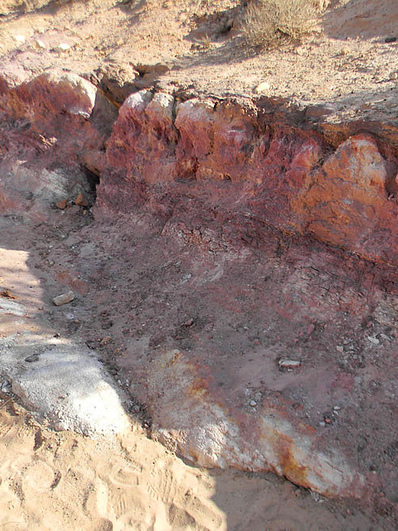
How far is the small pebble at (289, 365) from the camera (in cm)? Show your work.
Edge pixels: (277, 362), (300, 365)
Actual size ~ 17.6 cm
Size in pixels = sqrt((300 - 277)**2 + (365 - 362)**2) = 23 px
Focal length ~ 420 px
Distance from the camera = focal length * actual size / size in pixels = 420 * 17.6 / 23 = 321.4 cm
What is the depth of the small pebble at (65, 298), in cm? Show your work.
Edge pixels: (52, 303), (75, 294)
Actual size ~ 23.7 cm
Size in pixels = sqrt((75 - 52)**2 + (303 - 294)**2) = 25 px
Distance from the camera = focal length * actual size / size in pixels = 420 * 23.7 / 25 = 398.2 cm
